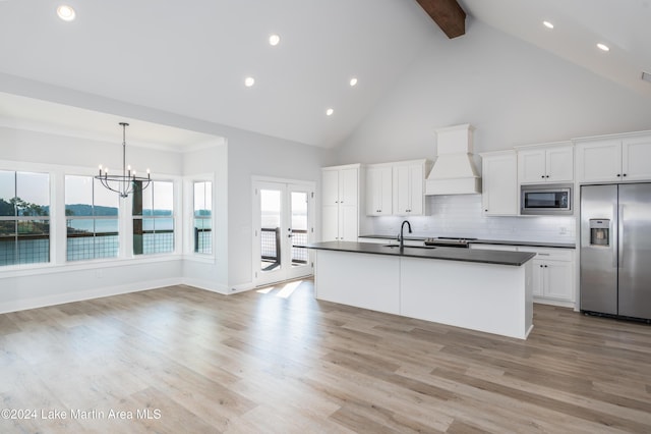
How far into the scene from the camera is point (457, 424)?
237 centimetres

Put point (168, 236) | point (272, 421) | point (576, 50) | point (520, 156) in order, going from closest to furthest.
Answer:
point (272, 421), point (576, 50), point (520, 156), point (168, 236)

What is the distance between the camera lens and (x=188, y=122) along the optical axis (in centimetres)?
554

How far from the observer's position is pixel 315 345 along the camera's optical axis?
3752mm

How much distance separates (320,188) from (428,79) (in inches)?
119

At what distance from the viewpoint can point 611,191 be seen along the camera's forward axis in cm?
466

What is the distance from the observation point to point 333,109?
23.0 feet

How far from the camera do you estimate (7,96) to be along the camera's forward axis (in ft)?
13.1

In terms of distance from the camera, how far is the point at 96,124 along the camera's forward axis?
5.25 meters

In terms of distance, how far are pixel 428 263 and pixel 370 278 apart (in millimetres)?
886

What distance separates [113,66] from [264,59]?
1865 mm

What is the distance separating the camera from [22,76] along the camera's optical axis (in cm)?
395

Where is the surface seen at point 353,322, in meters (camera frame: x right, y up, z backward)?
(0.34, -1.30, -4.54)

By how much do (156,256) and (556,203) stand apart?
21.9ft

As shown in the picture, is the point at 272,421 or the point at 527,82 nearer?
the point at 272,421

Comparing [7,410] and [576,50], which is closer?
[7,410]

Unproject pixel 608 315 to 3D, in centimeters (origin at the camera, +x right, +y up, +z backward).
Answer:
(364, -126, -472)

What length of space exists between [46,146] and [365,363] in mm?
5423

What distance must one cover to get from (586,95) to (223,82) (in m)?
5.31

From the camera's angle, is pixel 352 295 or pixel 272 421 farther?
pixel 352 295

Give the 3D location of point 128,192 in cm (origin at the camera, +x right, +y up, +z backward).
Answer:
(-336, 43, -629)

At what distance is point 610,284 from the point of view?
4.68 metres

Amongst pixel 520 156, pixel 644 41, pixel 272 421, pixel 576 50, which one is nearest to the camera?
pixel 272 421
